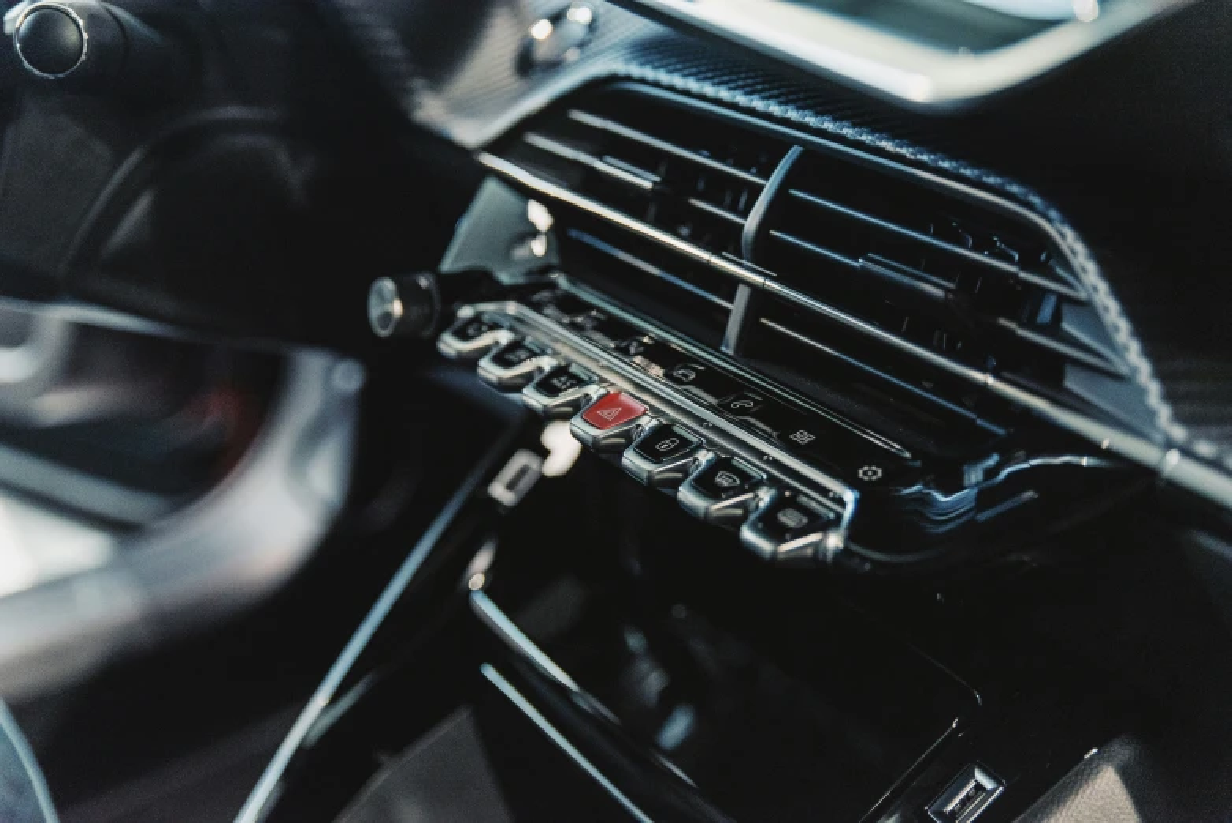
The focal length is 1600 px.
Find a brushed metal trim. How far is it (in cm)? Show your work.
Pixel: (678, 405)
Opposite edges: (476, 305), (854, 506)
Span in the image = sqrt((854 - 476)**2 + (506 - 305)**2) = 428 px
Real span ~ 16.0 cm
Distance = focal length * real span / span in the image = 1600 * 16.0 / 428 = 59.8 cm
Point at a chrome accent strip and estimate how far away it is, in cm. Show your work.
Pixel: (550, 667)
Opposite edges: (471, 599), (695, 787)
Span in the image = sqrt((695 - 471)**2 + (787 - 599)**2) = 292 px
Real span ~ 13.1 cm
Distance = focal length * real span / span in the image = 1600 * 13.1 / 292 = 71.8 cm
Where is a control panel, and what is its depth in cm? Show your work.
Pixel: (749, 440)
Opposite edges: (446, 331), (1037, 530)
Span in the image = sqrt((1037 - 446)**2 + (530 - 331)**2) = 624 px
Real span ~ 22.3 cm
Distance = focal length * real span / span in the image = 1600 * 22.3 / 624 = 57.2 cm
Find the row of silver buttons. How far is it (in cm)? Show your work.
Pixel: (675, 473)
Opposite edges: (451, 328), (826, 549)
Span in the image = sqrt((826 - 451)**2 + (549 - 328)**2) = 435 px
Real span ~ 15.4 cm
Distance = focal length * real span / span in the image = 1600 * 15.4 / 435 = 56.6 cm
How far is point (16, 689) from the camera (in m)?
0.779
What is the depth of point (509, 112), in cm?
70.6
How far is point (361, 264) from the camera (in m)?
0.835
